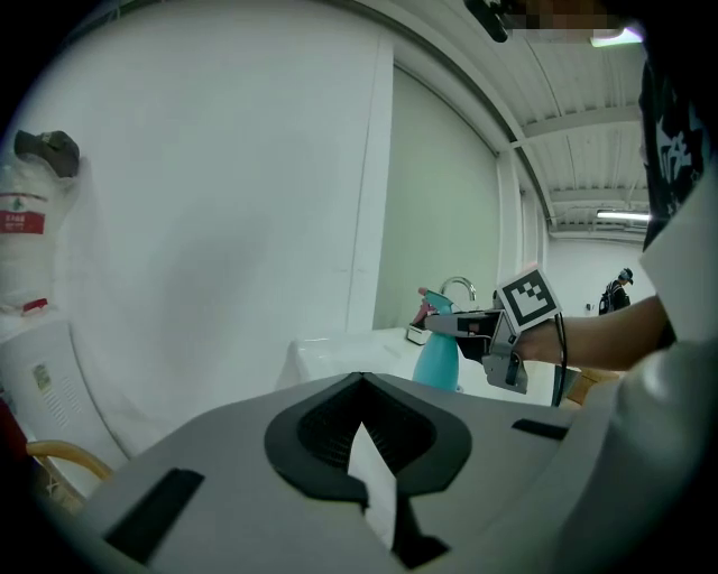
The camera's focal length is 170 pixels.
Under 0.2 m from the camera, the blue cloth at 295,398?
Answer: I don't see the blue cloth anywhere in the frame.
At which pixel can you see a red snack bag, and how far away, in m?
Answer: I can't see the red snack bag here.
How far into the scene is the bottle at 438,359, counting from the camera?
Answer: ~0.250 m
